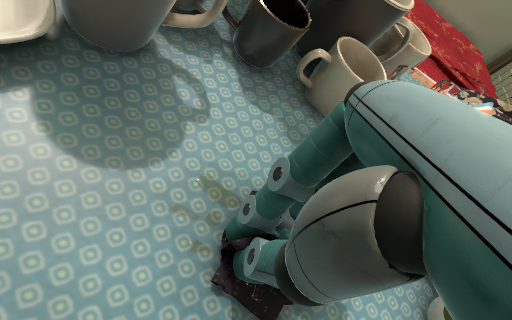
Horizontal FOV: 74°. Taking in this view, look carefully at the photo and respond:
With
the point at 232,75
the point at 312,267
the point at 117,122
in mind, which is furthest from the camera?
the point at 232,75

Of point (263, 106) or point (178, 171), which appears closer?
point (178, 171)

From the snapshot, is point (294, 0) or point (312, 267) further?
point (294, 0)

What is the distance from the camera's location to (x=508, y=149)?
70 mm

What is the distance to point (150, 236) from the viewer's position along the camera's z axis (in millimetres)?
184

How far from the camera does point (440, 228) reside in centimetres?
7.1

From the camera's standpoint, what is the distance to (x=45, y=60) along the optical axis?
202 millimetres

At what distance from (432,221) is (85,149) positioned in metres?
0.18

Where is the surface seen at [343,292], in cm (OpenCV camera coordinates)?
(2.7, 4.0, 10.4)

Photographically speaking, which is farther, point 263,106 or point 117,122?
point 263,106

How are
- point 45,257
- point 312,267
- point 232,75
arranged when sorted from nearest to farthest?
1. point 312,267
2. point 45,257
3. point 232,75

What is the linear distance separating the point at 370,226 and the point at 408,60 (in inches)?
13.24

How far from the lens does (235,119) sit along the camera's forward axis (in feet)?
0.85

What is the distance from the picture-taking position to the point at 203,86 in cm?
25.8

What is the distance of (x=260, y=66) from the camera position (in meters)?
0.29

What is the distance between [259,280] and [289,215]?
0.154 feet

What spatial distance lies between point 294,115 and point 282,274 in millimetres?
191

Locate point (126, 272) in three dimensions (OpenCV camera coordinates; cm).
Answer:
(-6.4, 5.6, 16.9)

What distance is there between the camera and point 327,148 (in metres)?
0.15

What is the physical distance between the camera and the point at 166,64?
24.9 centimetres

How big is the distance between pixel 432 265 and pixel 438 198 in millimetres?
14

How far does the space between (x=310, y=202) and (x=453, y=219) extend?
0.04 meters

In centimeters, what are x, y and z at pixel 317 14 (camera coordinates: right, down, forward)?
(5.6, -13.3, 31.2)
